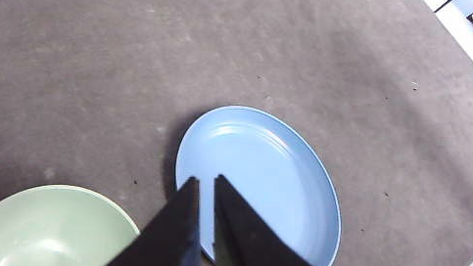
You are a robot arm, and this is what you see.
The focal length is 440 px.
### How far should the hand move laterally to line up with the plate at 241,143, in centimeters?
Right: 3.7 cm.

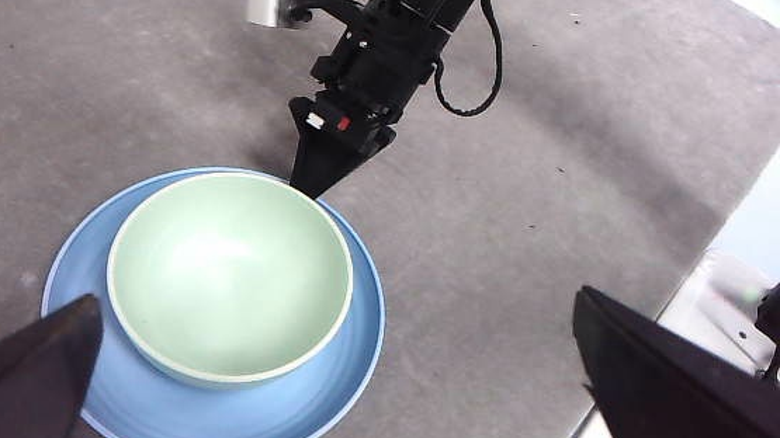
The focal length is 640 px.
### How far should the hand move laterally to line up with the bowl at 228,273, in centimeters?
Left: 7.0 cm.

